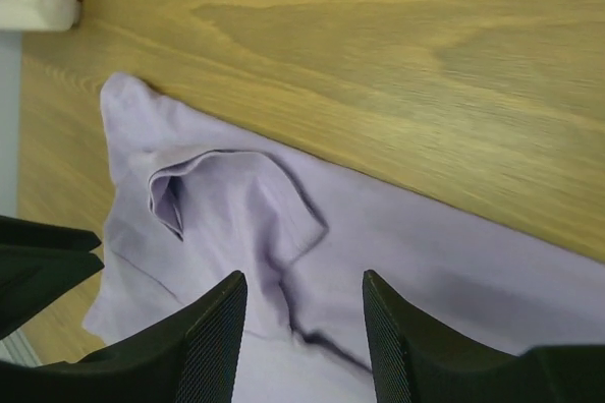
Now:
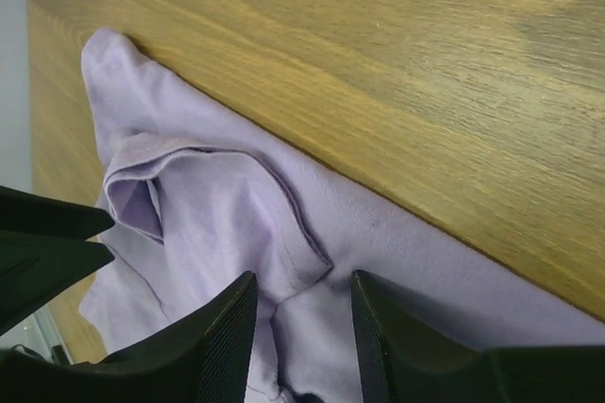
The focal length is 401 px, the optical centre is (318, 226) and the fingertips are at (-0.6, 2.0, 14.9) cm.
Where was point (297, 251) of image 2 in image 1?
[301, 221]
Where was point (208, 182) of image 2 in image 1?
[224, 181]
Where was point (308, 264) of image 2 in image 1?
[310, 229]
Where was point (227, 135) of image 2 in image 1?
[237, 143]
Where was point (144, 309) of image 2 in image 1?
[155, 306]
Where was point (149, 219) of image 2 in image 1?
[169, 212]
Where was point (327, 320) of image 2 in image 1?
[329, 270]
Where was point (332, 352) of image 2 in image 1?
[334, 295]
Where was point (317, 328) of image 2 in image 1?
[320, 278]
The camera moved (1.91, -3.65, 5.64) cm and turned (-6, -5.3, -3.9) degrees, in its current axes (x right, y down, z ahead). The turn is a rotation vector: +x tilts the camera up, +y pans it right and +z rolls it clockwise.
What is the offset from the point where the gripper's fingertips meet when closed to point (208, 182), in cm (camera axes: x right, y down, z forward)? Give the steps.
Match in image 1: (224, 181)
Lens distortion: small
Corrected for the turn = (224, 181) rotated by (6, 5.3, 3.9) degrees = (266, 134)
Disparity in x = 266 - 208 = 58 px
Pixels from centre = 266 - 318 = -52 px
Depth = (focal length × move right - pixels from centre × move ahead) / disparity = (401 × 1.91 - (-52) × 5.64) / 58 = (765.91 - (-293.28)) / 58 = 1059.19 / 58 = 18.3 cm
Right of the camera = (x - centre x) × depth / focal length = (208 - 318) × 18.3 / 401 = -5.0 cm
Down from the camera = (y - centre y) × depth / focal length = (182 - 226) × 18.3 / 401 = -2.0 cm
Offset = (right, down, depth) - fingertips = (-5.0, -2.0, 18.3) - (-0.6, 2.0, 14.9) = (-4.4, -4.0, 3.4) cm
Would closing now pinch that exact spot? no
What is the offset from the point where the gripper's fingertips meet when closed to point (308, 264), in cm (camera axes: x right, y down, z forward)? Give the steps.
Match in image 1: (310, 229)
Lens distortion: small
Corrected for the turn = (310, 229) rotated by (6, 5.3, 3.9) degrees = (348, 188)
Disparity in y = 188 - 264 = -76 px
Pixels from centre = 188 - 226 = -38 px
Depth = (focal length × move down - pixels from centre × move ahead) / disparity = (401 × (-3.65) - (-38) × 5.64) / (-76) = (-1463.65 - (-214.32)) / (-76) = -1249.33 / (-76) = 16.4 cm
Right of the camera = (x - centre x) × depth / focal length = (308 - 318) × 16.4 / 401 = -0.4 cm
Down from the camera = (y - centre y) × depth / focal length = (264 - 226) × 16.4 / 401 = 1.6 cm
Offset = (right, down, depth) - fingertips = (-0.4, 1.6, 16.4) - (-0.6, 2.0, 14.9) = (0.2, -0.4, 1.5) cm
Would closing now pinch that exact spot? maybe
